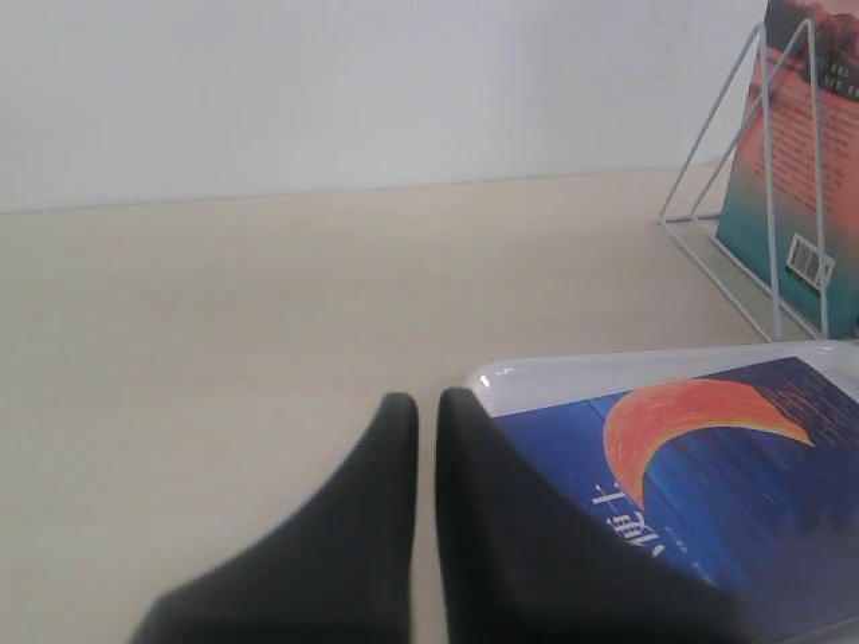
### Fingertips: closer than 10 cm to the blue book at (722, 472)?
Nope.

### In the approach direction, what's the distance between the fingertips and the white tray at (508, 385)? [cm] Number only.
26.5

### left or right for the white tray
right

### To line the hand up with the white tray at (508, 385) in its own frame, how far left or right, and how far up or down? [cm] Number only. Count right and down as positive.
[4.9, 12.8]

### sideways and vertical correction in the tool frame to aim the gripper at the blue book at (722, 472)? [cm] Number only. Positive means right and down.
[14.9, 13.4]

